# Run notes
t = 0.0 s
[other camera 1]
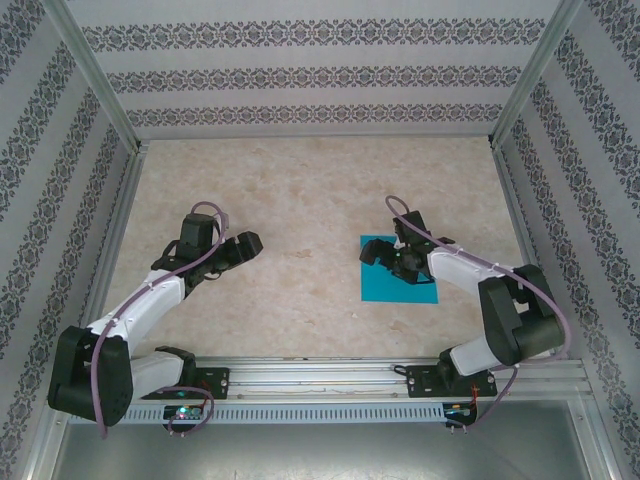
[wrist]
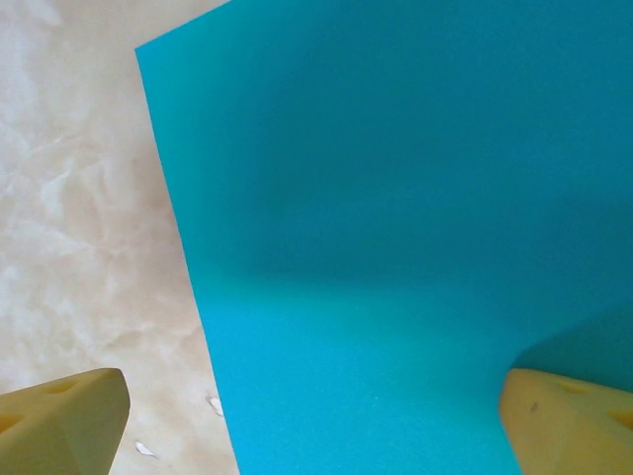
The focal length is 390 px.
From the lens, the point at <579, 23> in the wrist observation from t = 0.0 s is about 7 centimeters away.
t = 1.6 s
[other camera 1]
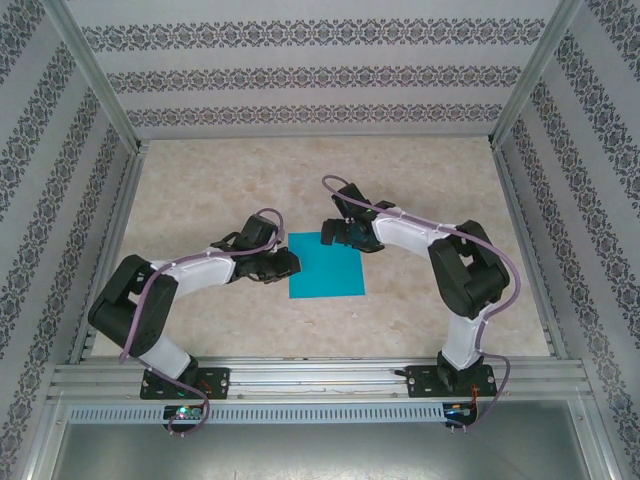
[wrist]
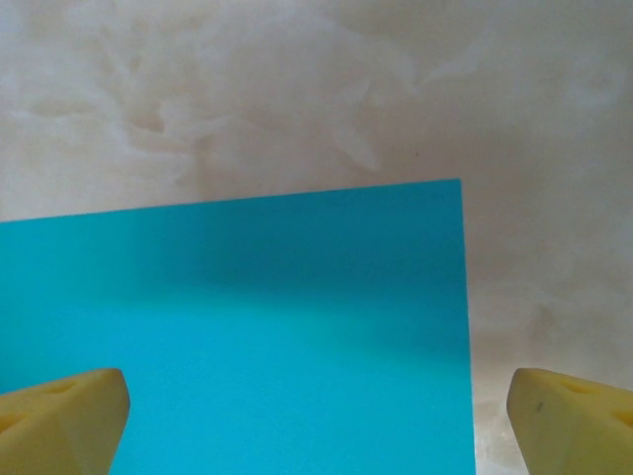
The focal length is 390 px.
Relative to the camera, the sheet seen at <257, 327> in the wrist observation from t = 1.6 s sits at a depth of 12 centimeters.
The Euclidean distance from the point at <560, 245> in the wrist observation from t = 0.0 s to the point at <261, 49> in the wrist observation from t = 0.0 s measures 9 centimeters.
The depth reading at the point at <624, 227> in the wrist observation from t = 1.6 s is 10 centimeters.
